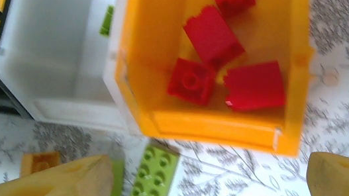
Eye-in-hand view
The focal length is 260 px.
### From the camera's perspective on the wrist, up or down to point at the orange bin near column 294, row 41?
up

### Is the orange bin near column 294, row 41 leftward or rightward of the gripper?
right

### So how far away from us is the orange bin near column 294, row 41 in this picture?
~14.3 centimetres

